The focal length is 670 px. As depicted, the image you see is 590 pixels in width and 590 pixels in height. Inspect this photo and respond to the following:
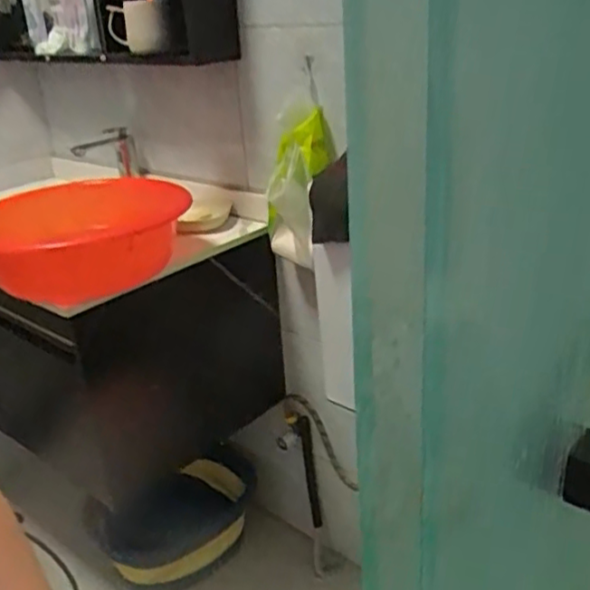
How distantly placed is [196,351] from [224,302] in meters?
0.12

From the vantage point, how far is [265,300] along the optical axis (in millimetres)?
1189

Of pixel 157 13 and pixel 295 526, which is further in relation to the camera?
pixel 295 526

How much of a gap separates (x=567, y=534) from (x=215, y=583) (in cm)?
91.0

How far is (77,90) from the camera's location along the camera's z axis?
1376 mm

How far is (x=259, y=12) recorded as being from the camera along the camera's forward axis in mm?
928

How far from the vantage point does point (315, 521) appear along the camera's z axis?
4.367ft

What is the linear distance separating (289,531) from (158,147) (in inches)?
31.87

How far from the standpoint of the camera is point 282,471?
4.321ft

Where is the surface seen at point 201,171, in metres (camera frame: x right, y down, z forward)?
(-0.166, -0.218, 1.175)

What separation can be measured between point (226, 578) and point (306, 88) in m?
0.93

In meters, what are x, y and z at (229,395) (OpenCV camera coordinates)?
(-0.127, 0.195, 1.287)

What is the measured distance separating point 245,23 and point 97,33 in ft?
0.95

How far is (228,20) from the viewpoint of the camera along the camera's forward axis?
1.02 metres

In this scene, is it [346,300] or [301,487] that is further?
[301,487]

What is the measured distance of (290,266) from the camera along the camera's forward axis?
1.09 meters

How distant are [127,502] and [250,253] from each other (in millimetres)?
566

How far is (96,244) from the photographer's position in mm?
911

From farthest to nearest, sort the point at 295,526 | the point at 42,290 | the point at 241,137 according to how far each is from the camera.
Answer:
1. the point at 295,526
2. the point at 241,137
3. the point at 42,290

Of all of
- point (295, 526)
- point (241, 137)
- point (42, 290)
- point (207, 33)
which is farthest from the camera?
point (295, 526)

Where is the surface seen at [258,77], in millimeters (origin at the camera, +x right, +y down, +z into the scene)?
(-58, -343, 1047)

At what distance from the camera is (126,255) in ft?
2.99
